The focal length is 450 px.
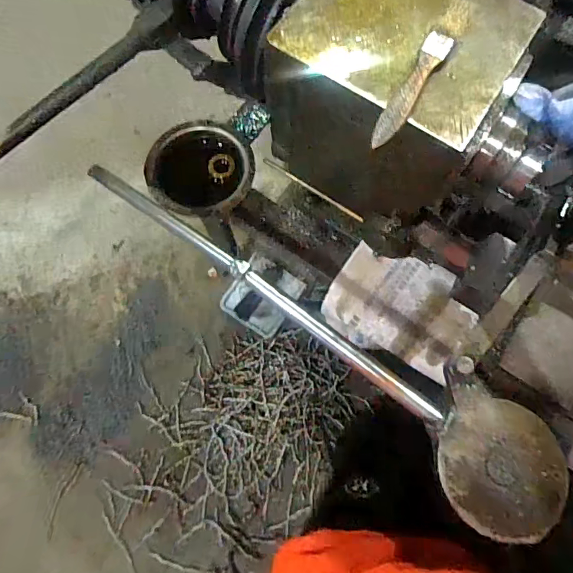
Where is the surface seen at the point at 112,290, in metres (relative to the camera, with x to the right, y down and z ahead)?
(-0.499, -0.005, 1.353)

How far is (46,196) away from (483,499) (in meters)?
1.41

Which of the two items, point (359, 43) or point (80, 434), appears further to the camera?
point (80, 434)

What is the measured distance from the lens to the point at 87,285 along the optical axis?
134.9 cm

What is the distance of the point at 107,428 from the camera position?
1280 millimetres

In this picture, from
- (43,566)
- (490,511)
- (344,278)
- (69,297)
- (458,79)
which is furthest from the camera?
(69,297)

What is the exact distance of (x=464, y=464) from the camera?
38.4 cm

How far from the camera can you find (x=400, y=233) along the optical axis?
47.4 cm

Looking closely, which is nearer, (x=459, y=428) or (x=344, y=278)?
(x=459, y=428)

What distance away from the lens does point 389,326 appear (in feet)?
1.93

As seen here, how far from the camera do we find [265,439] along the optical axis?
4.002ft

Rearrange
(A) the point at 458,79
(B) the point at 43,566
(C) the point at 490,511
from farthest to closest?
1. (B) the point at 43,566
2. (C) the point at 490,511
3. (A) the point at 458,79

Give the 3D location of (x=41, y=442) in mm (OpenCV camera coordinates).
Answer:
(-621, 381, 1270)

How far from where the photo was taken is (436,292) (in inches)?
21.65

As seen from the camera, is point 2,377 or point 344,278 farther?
point 2,377

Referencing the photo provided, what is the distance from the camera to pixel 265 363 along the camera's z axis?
124.9cm

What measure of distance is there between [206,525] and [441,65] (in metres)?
1.19

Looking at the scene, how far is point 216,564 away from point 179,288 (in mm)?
670

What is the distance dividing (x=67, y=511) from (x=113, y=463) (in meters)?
0.14

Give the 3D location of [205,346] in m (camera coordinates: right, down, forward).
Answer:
(-0.218, 0.151, 1.302)

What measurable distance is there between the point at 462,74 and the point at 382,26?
0.241 feet

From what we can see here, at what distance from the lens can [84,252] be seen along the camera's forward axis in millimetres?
1363

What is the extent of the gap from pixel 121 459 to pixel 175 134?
954 mm
